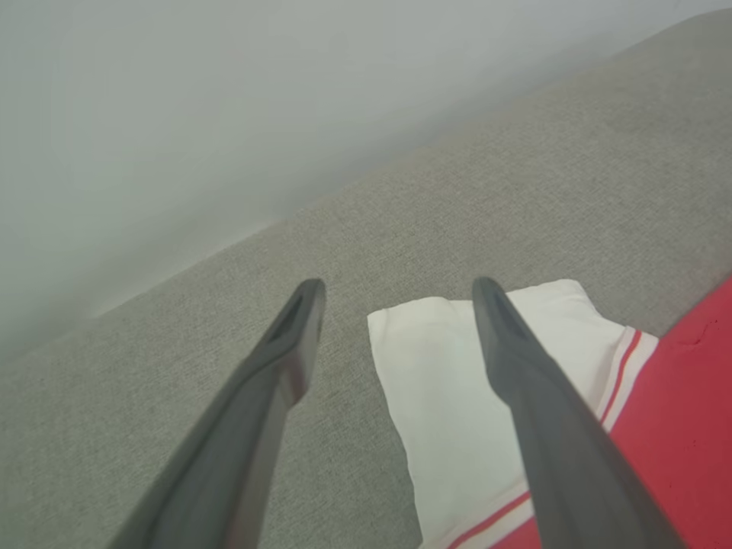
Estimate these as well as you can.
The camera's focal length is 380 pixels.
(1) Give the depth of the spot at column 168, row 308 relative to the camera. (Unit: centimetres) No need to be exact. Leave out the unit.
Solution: 29
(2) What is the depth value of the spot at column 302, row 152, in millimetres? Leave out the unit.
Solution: 462
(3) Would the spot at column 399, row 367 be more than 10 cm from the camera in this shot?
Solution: yes
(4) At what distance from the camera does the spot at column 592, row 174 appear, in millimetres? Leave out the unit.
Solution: 275
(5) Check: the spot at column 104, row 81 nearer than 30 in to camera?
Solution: yes
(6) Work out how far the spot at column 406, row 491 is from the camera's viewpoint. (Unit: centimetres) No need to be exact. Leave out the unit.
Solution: 19
